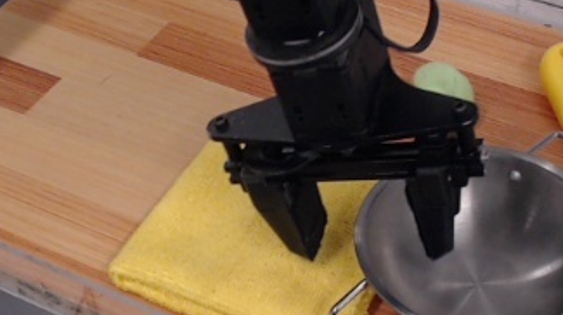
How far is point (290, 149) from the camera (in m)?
0.406
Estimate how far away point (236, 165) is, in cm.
40.8
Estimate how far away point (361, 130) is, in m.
0.370
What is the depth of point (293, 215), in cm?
40.7
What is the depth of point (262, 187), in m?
0.398
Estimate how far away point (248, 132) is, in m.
0.391
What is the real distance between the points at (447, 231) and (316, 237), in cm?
6.1
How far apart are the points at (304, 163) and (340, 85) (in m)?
0.052
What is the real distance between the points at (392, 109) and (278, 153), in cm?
5.2
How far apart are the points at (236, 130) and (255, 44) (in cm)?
5.2
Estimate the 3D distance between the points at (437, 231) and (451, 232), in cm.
0.6
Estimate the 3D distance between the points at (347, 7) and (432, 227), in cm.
9.4
